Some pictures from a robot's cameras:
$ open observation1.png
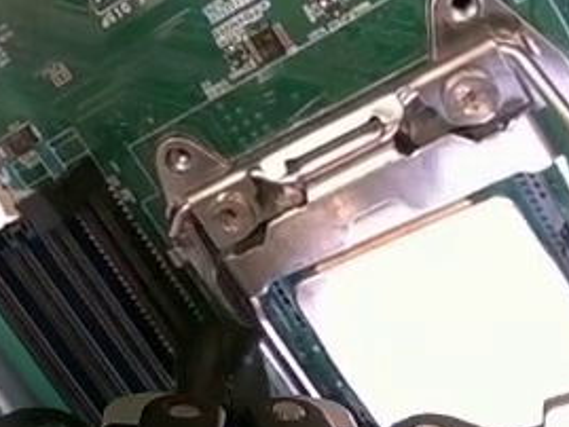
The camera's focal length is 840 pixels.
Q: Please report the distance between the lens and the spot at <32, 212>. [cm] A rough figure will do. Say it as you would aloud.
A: fourteen centimetres
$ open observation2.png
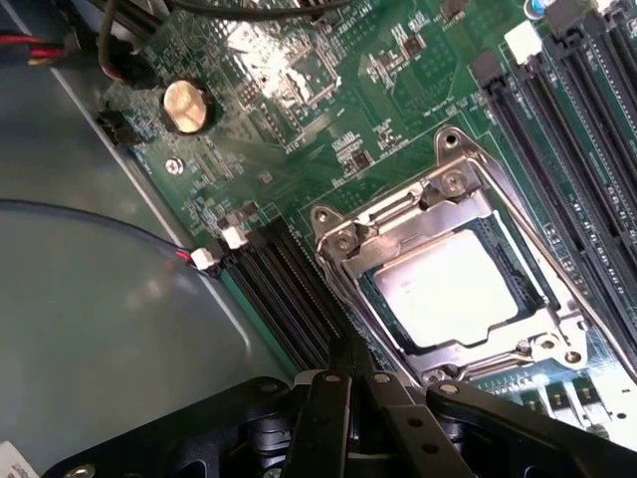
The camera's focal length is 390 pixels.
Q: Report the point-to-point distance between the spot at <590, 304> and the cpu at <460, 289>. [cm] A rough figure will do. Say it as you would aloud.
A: five centimetres
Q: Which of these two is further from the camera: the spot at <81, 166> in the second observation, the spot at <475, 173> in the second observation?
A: the spot at <81, 166> in the second observation
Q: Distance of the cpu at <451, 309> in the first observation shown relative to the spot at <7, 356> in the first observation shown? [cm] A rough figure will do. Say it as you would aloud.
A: ten centimetres
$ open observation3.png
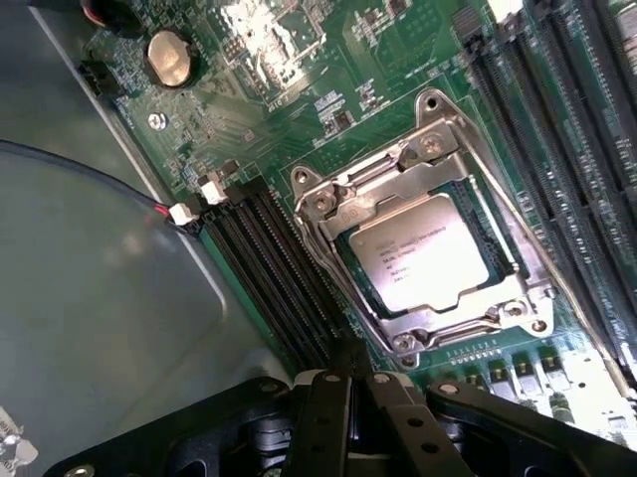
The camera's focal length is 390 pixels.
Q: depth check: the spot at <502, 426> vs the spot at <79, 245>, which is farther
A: the spot at <79, 245>
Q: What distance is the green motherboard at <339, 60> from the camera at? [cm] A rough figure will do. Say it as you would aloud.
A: fourteen centimetres
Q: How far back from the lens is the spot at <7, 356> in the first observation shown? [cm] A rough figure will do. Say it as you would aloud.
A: eighteen centimetres
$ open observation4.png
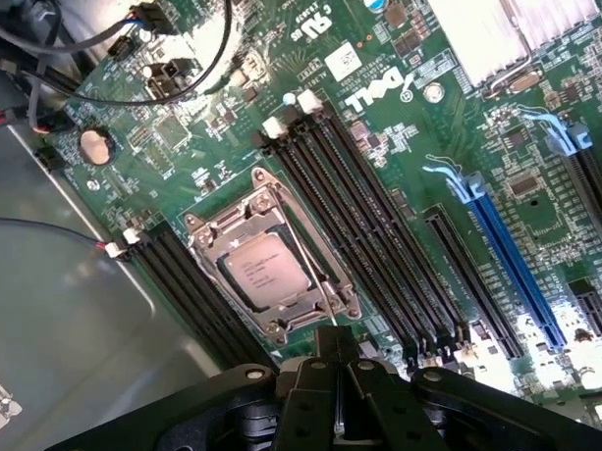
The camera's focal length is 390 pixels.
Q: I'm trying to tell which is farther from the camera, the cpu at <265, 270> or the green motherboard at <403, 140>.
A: the cpu
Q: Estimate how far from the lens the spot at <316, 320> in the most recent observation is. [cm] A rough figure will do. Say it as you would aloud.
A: twenty-three centimetres
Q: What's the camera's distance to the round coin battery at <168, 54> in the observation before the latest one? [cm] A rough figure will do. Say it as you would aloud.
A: fifteen centimetres
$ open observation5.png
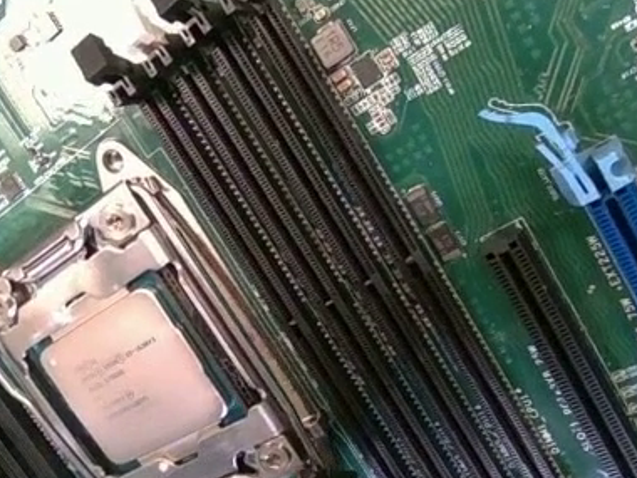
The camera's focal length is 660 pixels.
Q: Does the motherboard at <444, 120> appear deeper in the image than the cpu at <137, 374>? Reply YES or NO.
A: NO
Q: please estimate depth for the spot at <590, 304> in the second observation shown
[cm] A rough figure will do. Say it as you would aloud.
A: fourteen centimetres
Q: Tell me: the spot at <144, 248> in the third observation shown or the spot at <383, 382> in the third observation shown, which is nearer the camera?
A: the spot at <383, 382> in the third observation shown
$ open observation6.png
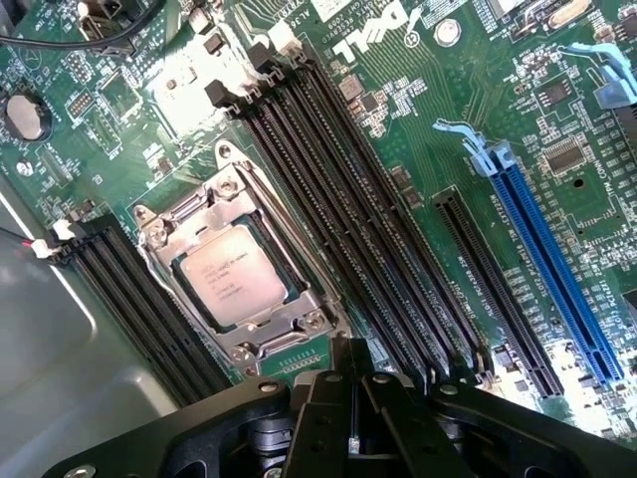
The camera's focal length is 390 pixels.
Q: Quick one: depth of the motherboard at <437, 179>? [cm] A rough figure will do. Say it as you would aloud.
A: fifteen centimetres
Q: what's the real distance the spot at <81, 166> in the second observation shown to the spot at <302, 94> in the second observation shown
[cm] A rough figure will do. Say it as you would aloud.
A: nine centimetres
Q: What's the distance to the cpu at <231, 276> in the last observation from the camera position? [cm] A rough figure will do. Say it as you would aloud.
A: eighteen centimetres
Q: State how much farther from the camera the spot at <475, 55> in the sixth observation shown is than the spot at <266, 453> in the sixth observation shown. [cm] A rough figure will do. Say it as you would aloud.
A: three centimetres
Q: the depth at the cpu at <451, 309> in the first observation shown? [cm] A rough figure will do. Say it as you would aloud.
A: fifteen centimetres
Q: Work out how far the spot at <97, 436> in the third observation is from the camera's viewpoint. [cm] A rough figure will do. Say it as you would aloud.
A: twelve centimetres
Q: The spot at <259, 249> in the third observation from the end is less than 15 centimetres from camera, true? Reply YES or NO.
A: NO
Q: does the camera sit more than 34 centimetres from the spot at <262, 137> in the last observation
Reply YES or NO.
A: NO
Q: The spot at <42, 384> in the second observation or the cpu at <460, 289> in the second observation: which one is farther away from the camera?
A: the cpu at <460, 289> in the second observation
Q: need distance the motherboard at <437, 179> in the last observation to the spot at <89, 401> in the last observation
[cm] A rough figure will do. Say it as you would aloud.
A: twenty centimetres
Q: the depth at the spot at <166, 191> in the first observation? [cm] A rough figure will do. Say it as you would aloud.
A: sixteen centimetres
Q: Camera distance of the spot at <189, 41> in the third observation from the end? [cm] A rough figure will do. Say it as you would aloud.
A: nineteen centimetres
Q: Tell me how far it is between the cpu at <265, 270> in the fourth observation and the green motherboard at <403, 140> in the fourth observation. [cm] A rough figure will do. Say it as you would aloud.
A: ten centimetres
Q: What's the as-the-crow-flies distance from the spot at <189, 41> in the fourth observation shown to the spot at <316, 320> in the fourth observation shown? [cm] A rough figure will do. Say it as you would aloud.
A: seventeen centimetres
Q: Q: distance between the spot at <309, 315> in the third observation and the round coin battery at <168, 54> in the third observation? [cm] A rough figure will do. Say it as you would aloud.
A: thirteen centimetres
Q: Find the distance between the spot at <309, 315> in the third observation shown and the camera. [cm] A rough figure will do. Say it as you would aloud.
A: eighteen centimetres
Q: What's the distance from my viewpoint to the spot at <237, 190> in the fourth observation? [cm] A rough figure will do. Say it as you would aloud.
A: twenty-two centimetres
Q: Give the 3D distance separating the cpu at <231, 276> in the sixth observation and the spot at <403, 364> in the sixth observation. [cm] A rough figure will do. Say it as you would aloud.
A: eight centimetres
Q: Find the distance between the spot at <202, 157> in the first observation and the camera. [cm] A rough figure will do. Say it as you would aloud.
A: fifteen centimetres
